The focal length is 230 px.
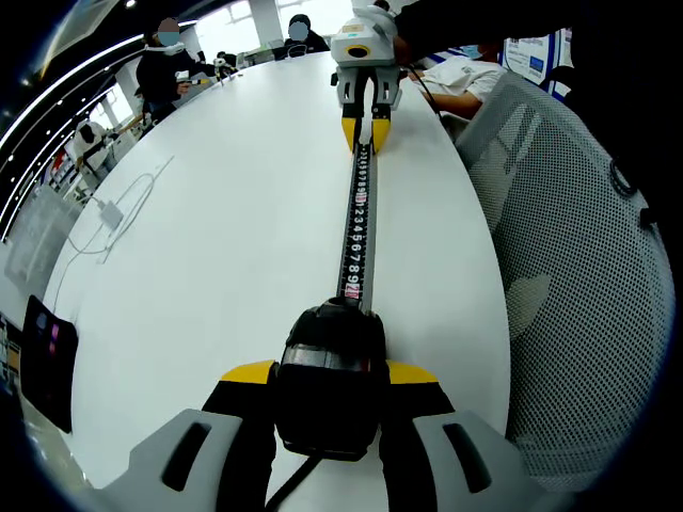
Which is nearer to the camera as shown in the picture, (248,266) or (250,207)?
(248,266)

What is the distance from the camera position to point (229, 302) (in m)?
0.192

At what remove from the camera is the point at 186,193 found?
0.300 metres

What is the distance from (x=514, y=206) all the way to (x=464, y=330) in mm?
160

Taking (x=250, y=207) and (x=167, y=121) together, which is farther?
(x=167, y=121)

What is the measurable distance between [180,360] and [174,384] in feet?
0.090

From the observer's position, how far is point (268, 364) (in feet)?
0.324

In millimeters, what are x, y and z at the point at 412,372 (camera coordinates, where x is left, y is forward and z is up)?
(-36, 92, -53)

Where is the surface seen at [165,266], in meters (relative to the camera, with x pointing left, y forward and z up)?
(0.213, 0.225, -0.008)

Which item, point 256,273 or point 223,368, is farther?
point 256,273

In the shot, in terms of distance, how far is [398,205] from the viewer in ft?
0.760

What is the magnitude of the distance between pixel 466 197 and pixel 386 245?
12.6 cm

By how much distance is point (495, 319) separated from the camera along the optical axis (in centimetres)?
15.6

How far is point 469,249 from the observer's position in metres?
0.195

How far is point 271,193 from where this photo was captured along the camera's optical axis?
10.37 inches

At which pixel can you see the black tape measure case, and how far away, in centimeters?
(332, 374), 7.6 centimeters

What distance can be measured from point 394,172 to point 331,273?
0.158 m

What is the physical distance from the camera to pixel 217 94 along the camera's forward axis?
76.4 centimetres
